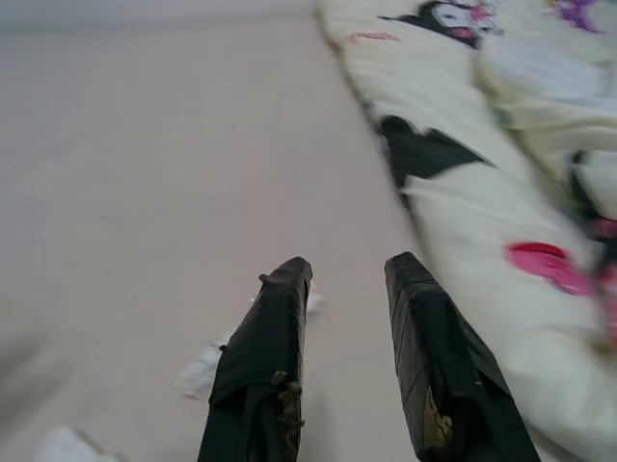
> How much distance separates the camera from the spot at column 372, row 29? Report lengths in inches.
About 24.3 inches from the camera.
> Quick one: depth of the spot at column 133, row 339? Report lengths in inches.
Somewhere near 13.2 inches.
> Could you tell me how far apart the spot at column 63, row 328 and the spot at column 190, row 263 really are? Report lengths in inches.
Just about 4.8 inches.
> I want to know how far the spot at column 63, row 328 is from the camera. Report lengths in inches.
The depth is 13.4 inches.
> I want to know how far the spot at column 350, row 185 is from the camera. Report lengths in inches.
It's about 18.2 inches away.
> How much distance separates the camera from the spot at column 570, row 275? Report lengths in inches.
Maybe 13.0 inches.
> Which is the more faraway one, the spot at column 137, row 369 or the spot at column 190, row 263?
The more distant is the spot at column 190, row 263.
